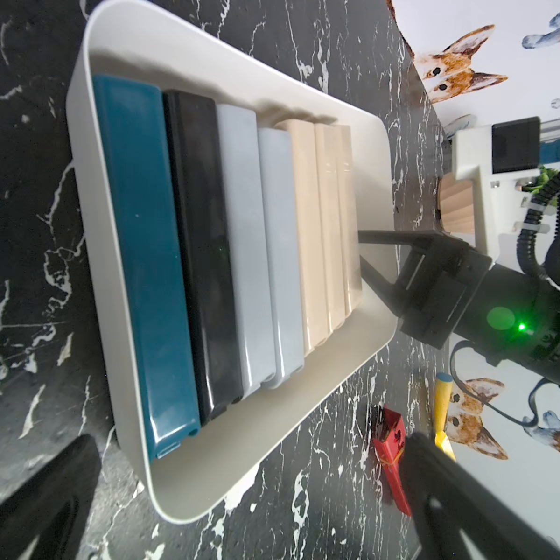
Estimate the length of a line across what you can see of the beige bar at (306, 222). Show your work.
Real size: about 13.1 cm
Endpoints: (293, 119), (322, 342)
Apparent size = sqrt((322 - 293)^2 + (342 - 119)^2) = 225 px
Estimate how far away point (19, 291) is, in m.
0.12
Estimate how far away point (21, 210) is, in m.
0.12
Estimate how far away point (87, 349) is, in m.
0.14
